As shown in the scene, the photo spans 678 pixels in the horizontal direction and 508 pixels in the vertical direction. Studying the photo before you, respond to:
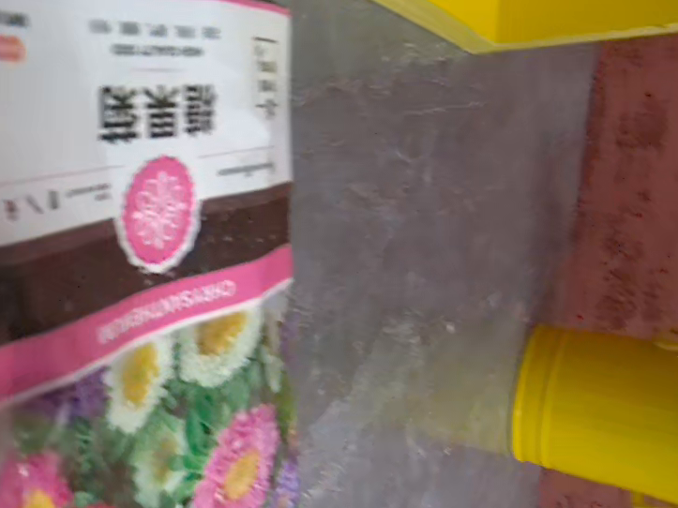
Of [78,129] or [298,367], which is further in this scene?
[298,367]

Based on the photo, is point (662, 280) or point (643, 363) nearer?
point (643, 363)

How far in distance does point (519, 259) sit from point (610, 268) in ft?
0.72

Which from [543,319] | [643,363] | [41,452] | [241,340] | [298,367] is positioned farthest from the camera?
[543,319]

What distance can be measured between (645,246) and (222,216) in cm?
53.4

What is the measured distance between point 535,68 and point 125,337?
347mm

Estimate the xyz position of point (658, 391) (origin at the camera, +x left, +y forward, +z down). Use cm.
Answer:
(-17.3, 44.6, 7.7)

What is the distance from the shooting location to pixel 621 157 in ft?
2.06

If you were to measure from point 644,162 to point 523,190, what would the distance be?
0.23 meters

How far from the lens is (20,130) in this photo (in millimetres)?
98

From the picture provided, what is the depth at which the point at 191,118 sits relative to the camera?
0.457 ft

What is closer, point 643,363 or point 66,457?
point 66,457

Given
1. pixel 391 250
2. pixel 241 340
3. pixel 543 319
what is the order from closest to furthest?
pixel 241 340 → pixel 391 250 → pixel 543 319

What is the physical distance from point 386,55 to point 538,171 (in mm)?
243

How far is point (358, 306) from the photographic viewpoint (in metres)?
0.24

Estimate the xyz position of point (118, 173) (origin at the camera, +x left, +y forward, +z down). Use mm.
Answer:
(43, 121, -15)

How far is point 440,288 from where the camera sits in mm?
313

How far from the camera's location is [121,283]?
0.406ft

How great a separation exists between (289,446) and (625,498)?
0.53 meters

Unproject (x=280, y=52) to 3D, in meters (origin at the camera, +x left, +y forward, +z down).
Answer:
(0.017, 0.171, -0.049)

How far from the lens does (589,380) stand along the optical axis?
46.0cm

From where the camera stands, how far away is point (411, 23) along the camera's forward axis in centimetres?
25.3

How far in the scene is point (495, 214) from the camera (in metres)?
0.38
